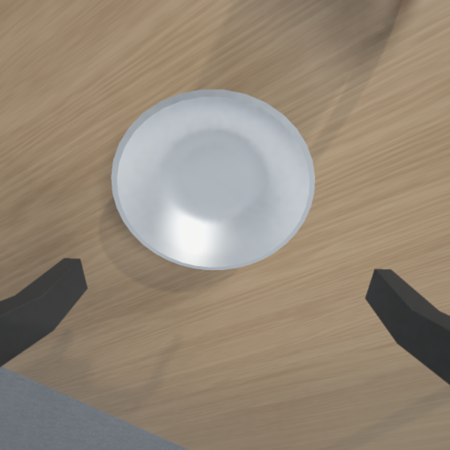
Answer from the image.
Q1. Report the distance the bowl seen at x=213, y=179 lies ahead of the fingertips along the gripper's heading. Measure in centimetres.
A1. 8.9 cm

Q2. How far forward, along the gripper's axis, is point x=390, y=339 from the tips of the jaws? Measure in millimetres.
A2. 145 mm

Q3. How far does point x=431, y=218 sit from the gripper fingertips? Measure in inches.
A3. 7.5 in

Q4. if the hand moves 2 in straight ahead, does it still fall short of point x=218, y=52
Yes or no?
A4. Yes

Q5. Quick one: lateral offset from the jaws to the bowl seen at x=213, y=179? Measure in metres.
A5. 0.010 m left

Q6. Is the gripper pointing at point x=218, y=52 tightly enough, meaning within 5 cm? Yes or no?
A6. No

